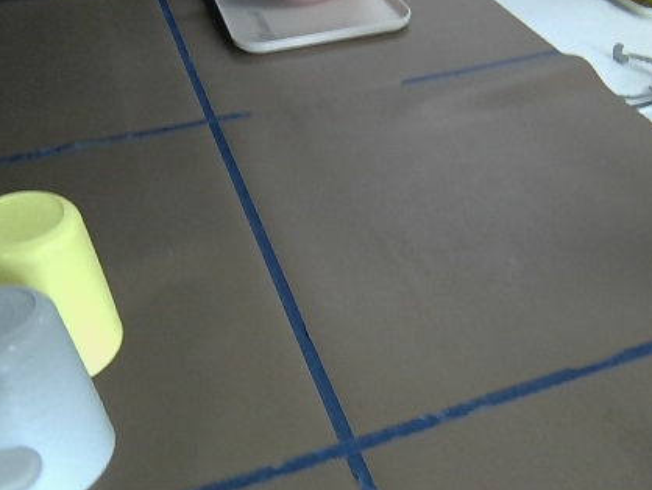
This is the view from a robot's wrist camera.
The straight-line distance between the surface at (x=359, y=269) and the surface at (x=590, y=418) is 207 millimeters.
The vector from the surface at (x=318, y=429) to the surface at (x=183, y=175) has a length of 305 millimeters.
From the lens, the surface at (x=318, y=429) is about 473 millimeters away.
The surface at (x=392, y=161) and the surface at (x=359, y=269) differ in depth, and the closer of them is the surface at (x=359, y=269).
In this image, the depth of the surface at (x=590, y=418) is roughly 480 millimeters.
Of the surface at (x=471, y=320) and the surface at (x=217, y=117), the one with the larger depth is the surface at (x=217, y=117).
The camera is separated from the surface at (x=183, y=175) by 677 millimeters.
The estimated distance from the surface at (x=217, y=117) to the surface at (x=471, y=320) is 355 millimeters.
